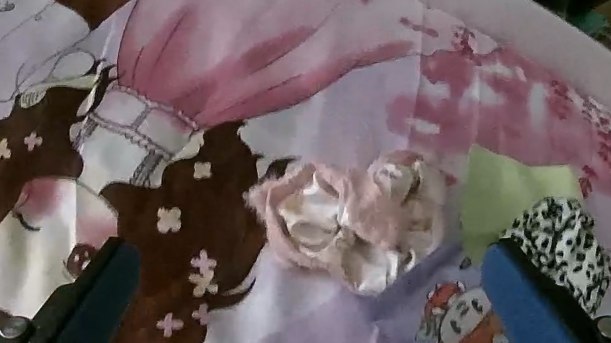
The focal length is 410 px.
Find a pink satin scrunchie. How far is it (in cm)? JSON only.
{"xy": [350, 220], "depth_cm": 16.5}
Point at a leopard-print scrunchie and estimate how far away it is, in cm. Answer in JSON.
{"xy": [569, 246], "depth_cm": 15.9}
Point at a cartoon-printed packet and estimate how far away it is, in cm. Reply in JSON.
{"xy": [469, 339], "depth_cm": 14.6}
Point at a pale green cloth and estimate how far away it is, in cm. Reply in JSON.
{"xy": [509, 193], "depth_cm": 22.3}
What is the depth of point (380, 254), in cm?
17.2
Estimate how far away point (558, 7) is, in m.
0.34
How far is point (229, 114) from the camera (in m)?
0.22
